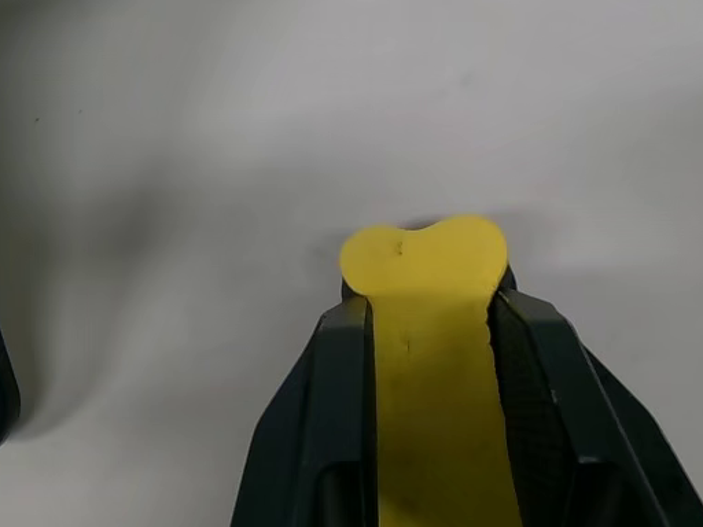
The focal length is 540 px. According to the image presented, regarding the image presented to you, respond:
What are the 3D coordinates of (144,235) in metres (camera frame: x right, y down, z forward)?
(-0.045, -0.006, 0.121)

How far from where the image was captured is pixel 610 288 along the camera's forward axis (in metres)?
0.105

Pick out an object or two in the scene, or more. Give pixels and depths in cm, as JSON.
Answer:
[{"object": "eraser", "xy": [427, 291], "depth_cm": 9.5}]

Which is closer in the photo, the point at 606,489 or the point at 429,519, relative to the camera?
the point at 606,489

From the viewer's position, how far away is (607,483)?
0.060 m

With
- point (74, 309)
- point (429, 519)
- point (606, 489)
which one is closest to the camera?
point (606, 489)

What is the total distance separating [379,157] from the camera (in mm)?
122

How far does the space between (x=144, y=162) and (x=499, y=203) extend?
8.1 centimetres

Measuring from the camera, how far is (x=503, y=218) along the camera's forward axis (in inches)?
4.48

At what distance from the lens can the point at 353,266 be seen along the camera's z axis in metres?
0.098

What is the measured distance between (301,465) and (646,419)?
0.139ft

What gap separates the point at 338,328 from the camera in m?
0.081

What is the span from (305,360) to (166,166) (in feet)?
0.236

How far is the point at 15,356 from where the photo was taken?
114mm

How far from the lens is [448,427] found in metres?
0.088

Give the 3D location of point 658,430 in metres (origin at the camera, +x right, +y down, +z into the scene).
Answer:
(0.037, 0.020, 0.063)

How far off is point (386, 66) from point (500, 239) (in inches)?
2.32
